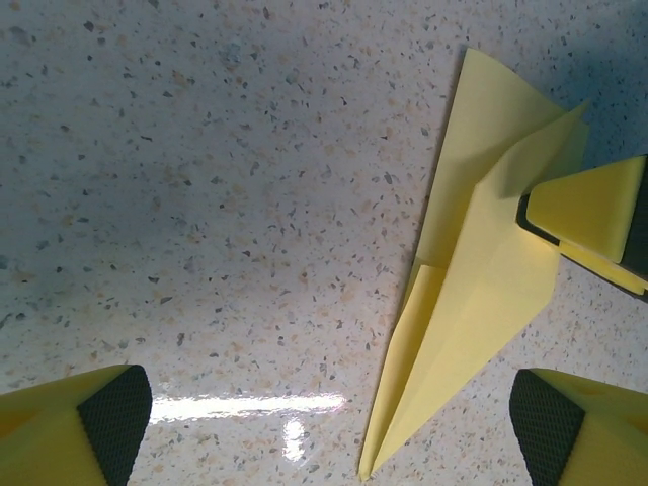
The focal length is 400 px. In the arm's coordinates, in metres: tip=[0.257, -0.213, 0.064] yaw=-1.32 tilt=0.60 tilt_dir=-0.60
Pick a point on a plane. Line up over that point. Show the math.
Plane: at (476, 315)
Where the gripper would land: (261, 325)
Gap right in the image ≈ 0.103 m
Gap up in the image ≈ -0.009 m (as if seen from straight overhead; perspective puts the point's pixel above the landing spot)
Image right, in the arm's axes = (cos(yaw), sin(yaw)) = (cos(-1.32), sin(-1.32)) = (0.248, -0.969)
Image up, in the arm's axes = (-sin(yaw), cos(yaw)) = (0.969, 0.248)
Move = gap right * image right + gap up * image up = 0.103 * (0.248, -0.969) + (-0.009) * (0.969, 0.248) = (0.017, -0.102) m
Target = tip + move = (0.257, -0.213) + (0.017, -0.102) = (0.274, -0.315) m
Distance to move = sqrt(0.017^2 + (-0.102)^2) = 0.103 m
Lined up already (within 0.02 m)? 0.103 >= 0.02, so no
